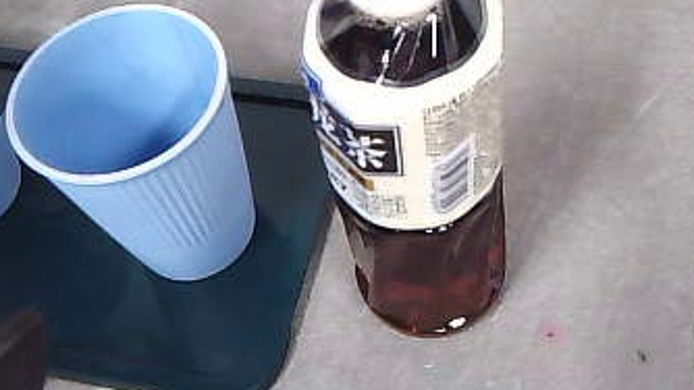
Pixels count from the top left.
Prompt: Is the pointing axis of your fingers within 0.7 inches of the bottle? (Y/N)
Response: Y

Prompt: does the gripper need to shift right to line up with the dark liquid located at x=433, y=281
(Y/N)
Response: Y

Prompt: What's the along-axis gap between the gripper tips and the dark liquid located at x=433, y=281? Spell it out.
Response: eight inches

